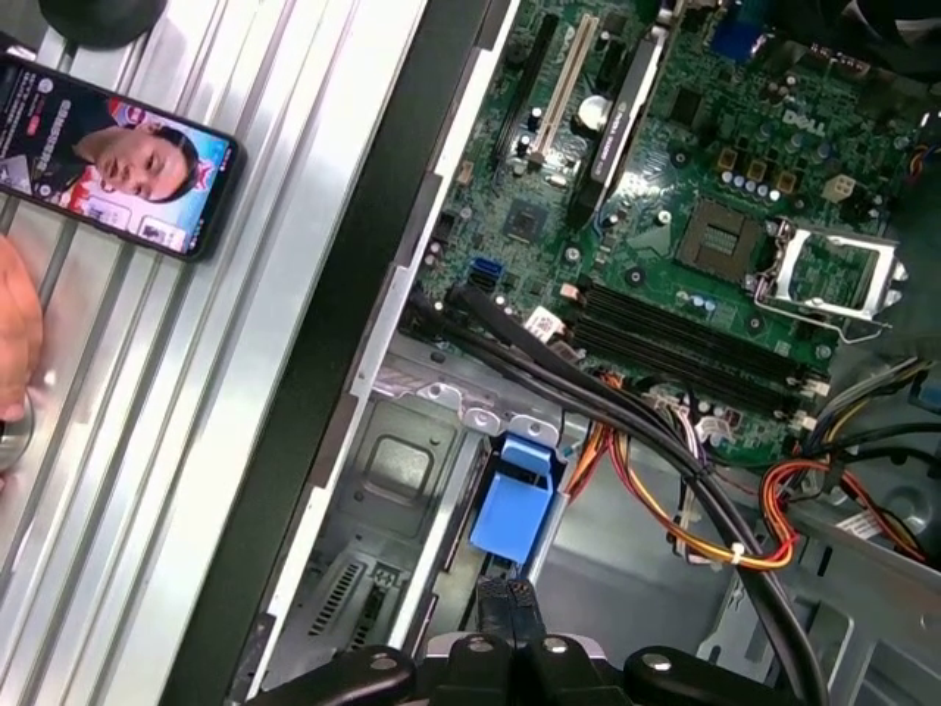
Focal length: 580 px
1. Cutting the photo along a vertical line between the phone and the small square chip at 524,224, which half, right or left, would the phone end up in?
Left
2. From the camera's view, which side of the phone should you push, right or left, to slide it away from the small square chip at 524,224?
Right
